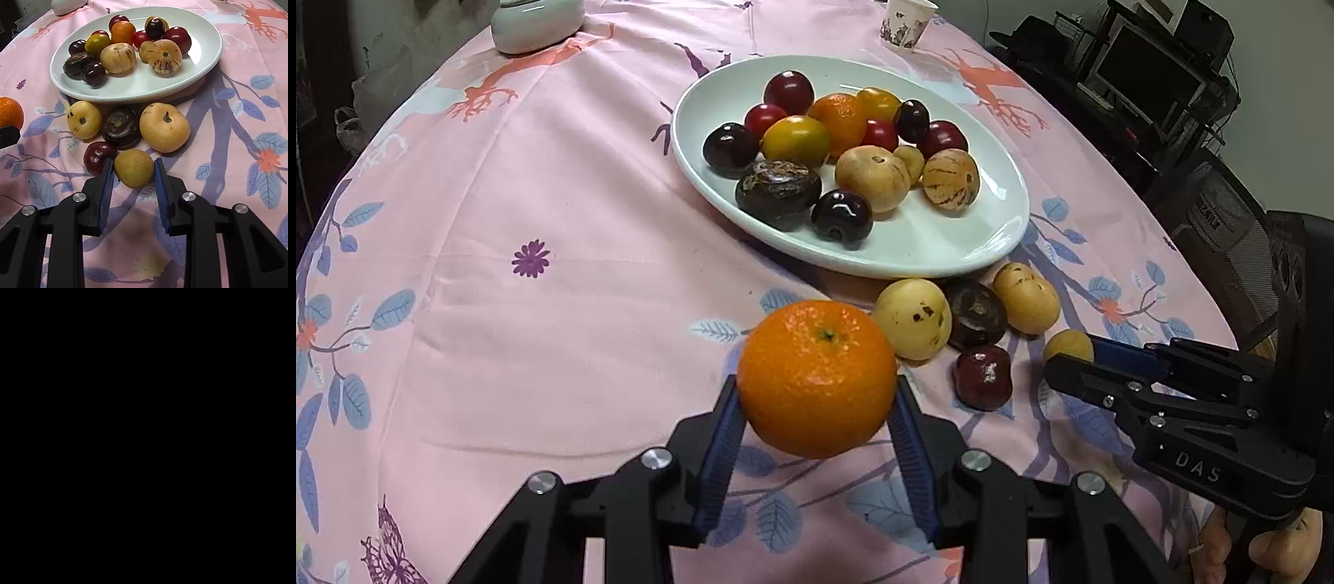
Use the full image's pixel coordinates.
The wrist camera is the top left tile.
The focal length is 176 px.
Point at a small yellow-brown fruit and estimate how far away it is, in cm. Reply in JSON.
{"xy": [133, 168], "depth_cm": 11.1}
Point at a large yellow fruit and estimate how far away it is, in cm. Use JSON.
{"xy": [164, 127], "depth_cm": 14.4}
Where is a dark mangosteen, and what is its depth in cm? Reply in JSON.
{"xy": [121, 128], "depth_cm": 16.2}
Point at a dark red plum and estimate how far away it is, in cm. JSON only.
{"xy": [99, 157], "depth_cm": 14.8}
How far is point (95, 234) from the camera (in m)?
0.063
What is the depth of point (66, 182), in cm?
15.6
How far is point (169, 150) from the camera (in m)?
0.146
